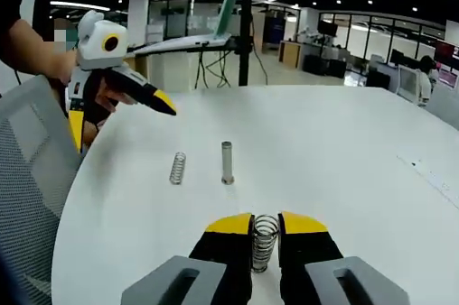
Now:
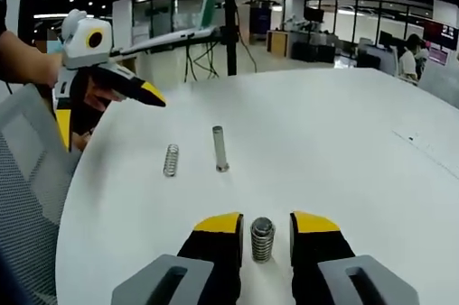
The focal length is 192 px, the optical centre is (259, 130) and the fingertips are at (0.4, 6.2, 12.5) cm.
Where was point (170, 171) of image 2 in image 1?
[176, 179]
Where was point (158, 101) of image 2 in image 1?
[169, 110]
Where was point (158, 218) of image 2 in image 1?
[162, 224]
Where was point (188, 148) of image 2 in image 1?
[195, 157]
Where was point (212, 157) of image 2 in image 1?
[219, 169]
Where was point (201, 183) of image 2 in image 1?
[206, 193]
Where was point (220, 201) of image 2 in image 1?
[223, 212]
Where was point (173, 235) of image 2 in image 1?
[176, 241]
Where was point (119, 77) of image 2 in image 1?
[132, 82]
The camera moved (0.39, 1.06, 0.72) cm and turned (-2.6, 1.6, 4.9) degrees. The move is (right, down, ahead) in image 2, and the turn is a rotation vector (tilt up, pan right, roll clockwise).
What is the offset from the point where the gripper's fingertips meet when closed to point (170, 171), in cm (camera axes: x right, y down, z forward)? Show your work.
In image 1: (176, 179)
Lens distortion: too large to triangulate
Depth by eye ≈ 21.7 cm
Right of the camera ≈ -11.1 cm
Down from the camera ≈ 5.2 cm
Offset = (right, down, depth) − fingertips = (-11.1, 5.2, 21.7) − (0.4, 6.2, 12.5) = (-11.5, -1.0, 9.2) cm
Is that point where the fingertips would close? no
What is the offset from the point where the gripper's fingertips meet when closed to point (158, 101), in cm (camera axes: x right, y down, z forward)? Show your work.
In image 1: (169, 110)
Lens distortion: too large to triangulate
Depth by eye ≈ 25.2 cm
Right of the camera ≈ -14.9 cm
Down from the camera ≈ -4.3 cm
Offset = (right, down, depth) − fingertips = (-14.9, -4.3, 25.2) − (0.4, 6.2, 12.5) = (-15.3, -10.5, 12.7) cm
Is that point where the fingertips would close? no
